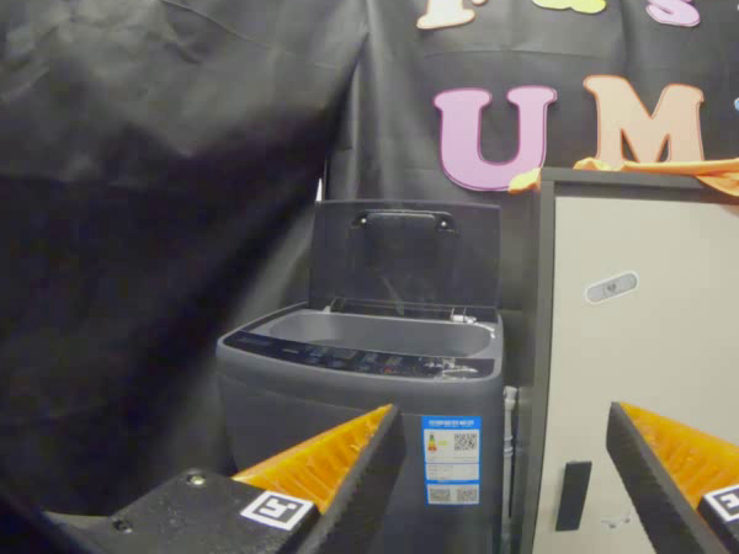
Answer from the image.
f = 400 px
Please identify which of point x=227, y=421 and the cabinet at x=669, y=377 is nearest the camera.
cabinet at x=669, y=377

Which of these is closer to the viewer: point x=478, y=86 or point x=691, y=360?
point x=691, y=360

What depth would a depth sensor at the camera report for point x=536, y=207 (inches)? A rough figure will do.
15

How far is point x=562, y=321 from where the picture was taken (inches)? A rough figure will do.
14

Could you figure out which of point x=469, y=379 and point x=712, y=44 is farther away?
point x=712, y=44

